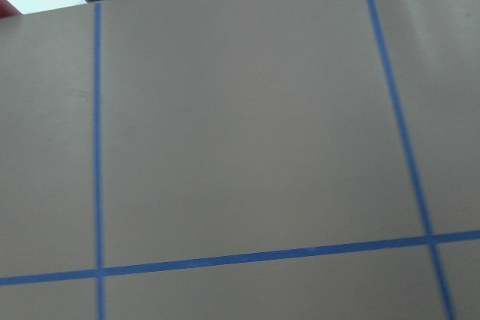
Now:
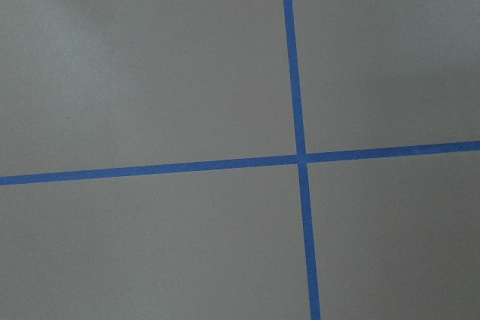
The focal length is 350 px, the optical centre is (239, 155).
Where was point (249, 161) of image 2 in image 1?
[59, 275]
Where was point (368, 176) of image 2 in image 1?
[154, 288]
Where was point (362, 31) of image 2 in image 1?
[157, 159]
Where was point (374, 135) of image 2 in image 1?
[161, 250]
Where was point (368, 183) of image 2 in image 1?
[153, 294]
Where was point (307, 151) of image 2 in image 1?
[106, 266]
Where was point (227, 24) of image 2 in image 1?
[54, 155]
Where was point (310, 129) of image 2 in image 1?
[110, 245]
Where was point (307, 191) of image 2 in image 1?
[103, 302]
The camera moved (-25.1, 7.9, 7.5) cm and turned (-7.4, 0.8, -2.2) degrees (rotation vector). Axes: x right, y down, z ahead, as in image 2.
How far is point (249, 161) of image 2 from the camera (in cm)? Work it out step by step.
Match in image 1: (59, 275)
Lens distortion: small
Corrected for the turn = (59, 275) rotated by (7.4, -0.8, 2.2) degrees = (55, 220)
Parallax in x = 55 - 249 = -194 px
Pixels from centre = 55 - 239 = -184 px
Depth = (focal length · move right - pixels from centre · move ahead) / parallax = (350 · (-25.1) - (-184) · 7.5) / (-194) = (-8785 - (-1380)) / (-194) = -7405 / (-194) = 38.2 cm
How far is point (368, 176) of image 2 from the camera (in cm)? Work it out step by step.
Match in image 1: (154, 288)
Lens distortion: small
Corrected for the turn = (154, 288) rotated by (7.4, -0.8, 2.2) degrees = (148, 236)
Parallax in x = 148 - 368 = -220 px
Pixels from centre = 148 - 239 = -91 px
Depth = (focal length · move right - pixels from centre · move ahead) / parallax = (350 · (-25.1) - (-91) · 7.5) / (-220) = (-8785 - (-682.5)) / (-220) = -8102.5 / (-220) = 36.8 cm
